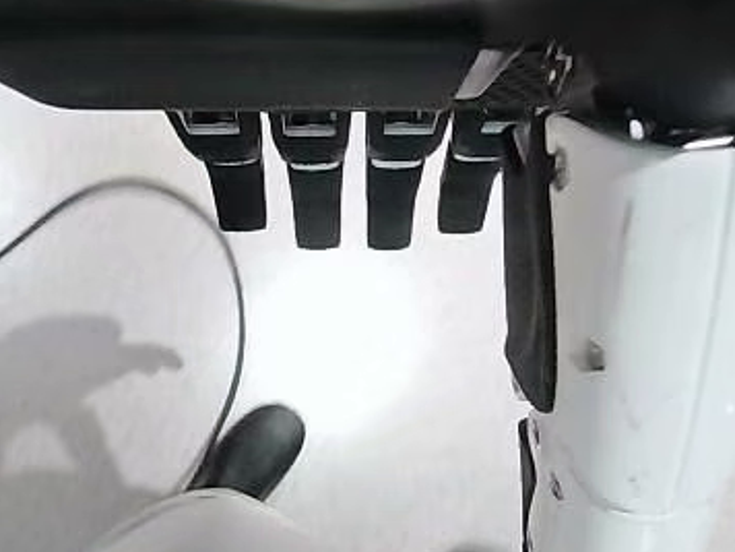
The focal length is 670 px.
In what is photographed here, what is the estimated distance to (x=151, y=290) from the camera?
56.4 centimetres

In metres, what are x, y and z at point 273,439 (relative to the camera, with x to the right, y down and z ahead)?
(-0.081, 0.139, 0.566)

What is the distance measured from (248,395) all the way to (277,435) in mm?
42

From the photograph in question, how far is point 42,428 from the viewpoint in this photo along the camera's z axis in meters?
0.528

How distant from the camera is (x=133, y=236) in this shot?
1.852 ft

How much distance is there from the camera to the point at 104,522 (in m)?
0.534

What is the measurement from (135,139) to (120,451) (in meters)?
0.262

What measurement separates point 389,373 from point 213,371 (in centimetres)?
15.8

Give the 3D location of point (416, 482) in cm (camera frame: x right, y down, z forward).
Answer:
(4.4, 19.0, 61.2)

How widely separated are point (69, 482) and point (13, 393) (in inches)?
3.27

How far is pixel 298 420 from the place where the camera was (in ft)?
1.922

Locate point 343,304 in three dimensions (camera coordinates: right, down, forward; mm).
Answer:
(-23, 27, 609)

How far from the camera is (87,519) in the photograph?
0.530 meters

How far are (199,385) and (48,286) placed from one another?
145 mm

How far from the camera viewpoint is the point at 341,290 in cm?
61.0

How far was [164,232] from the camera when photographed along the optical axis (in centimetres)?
57.2

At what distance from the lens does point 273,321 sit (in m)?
0.589

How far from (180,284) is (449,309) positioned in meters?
0.248
